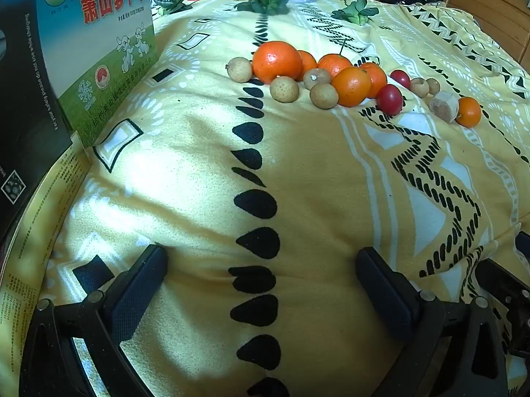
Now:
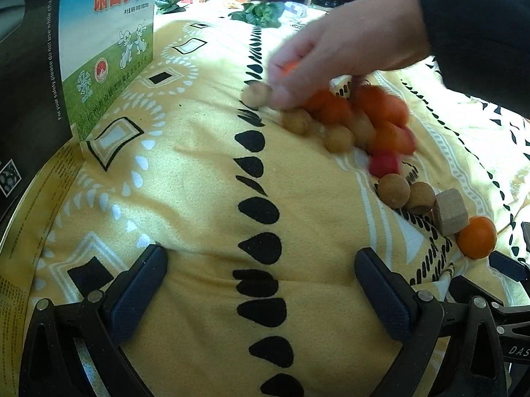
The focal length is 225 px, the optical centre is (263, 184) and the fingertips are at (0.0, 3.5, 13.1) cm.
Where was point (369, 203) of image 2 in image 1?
[374, 192]
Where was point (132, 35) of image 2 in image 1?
[131, 39]
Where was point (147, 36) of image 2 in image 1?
[148, 37]
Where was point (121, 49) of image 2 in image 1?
[121, 54]
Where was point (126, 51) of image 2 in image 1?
[126, 55]
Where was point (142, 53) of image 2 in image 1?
[145, 55]
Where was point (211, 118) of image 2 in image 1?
[209, 112]
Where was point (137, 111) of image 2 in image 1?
[139, 112]
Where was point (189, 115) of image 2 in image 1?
[186, 110]
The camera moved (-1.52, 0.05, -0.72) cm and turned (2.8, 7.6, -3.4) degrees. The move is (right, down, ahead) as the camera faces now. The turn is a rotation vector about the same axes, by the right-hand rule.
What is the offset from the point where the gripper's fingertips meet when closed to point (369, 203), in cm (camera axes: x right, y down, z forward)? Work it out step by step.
Match in image 1: (374, 192)
Lens distortion: too large to triangulate
Depth by eye: about 13.0 cm
Right of the camera: about 6.6 cm
Down from the camera: about 1.2 cm
Offset = (right, down, depth) - fingertips = (6.6, 1.2, 13.0) - (0.0, 3.5, 13.1) = (6.6, -2.3, -0.1) cm
Between the fingers? no
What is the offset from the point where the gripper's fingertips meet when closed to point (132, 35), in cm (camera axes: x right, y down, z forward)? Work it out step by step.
Match in image 1: (131, 39)
Lens distortion: significant, but it mostly cancels in the depth
Without the rotation = (131, 39) rotated by (-2.8, -7.6, 3.4) degrees = (102, 33)
Parallax in x = 102 - 132 = -30 px
Pixels from centre = 102 - 263 = -161 px
Depth = (focal length * move right - pixels from centre * move ahead) / parallax = (225 * (-1.52) - (-161) * (-0.72)) / (-30) = (-342 - 115.92) / (-30) = -457.92 / (-30) = 15.3 cm
Right of the camera: about -12.6 cm
Down from the camera: about -14.3 cm
Offset = (right, down, depth) - fingertips = (-12.6, -14.3, 15.3) - (0.0, 3.5, 13.1) = (-12.6, -17.8, 2.2) cm
Between the fingers? no
